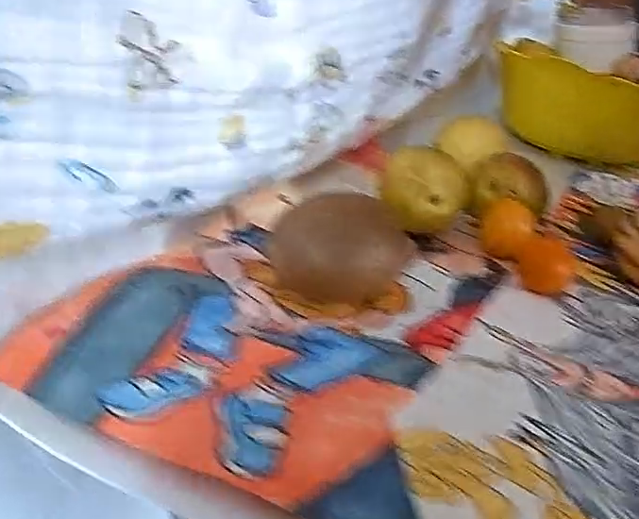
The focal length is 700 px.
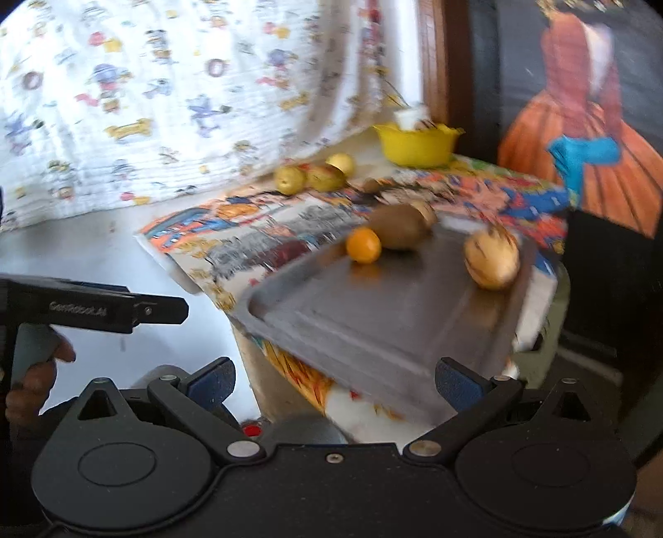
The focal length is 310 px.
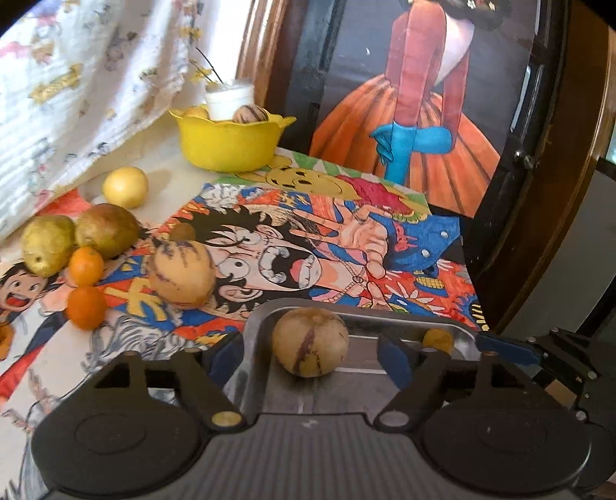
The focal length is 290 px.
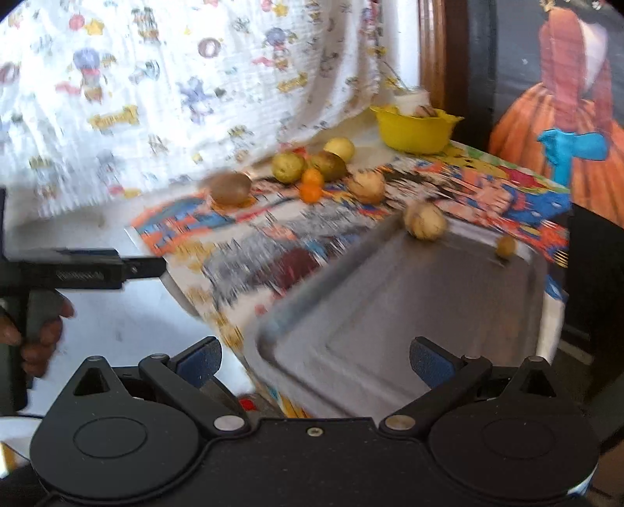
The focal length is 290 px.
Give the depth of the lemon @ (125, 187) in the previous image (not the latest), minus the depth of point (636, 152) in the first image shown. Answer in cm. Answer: -36.6
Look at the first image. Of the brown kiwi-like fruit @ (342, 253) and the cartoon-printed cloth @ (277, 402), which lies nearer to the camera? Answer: cartoon-printed cloth
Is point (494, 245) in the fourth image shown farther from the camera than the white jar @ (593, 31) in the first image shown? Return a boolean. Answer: False
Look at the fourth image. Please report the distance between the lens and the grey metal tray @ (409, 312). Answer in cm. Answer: 23.9
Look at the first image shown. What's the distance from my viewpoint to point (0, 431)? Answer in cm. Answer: 26.5
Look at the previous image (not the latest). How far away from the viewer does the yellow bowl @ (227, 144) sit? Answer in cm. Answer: 39.1
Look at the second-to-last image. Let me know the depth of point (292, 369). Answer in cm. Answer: 16.8
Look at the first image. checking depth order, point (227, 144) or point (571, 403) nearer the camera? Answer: point (571, 403)
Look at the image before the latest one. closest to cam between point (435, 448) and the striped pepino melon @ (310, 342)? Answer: point (435, 448)
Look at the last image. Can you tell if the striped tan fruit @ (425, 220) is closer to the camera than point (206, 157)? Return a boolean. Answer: True
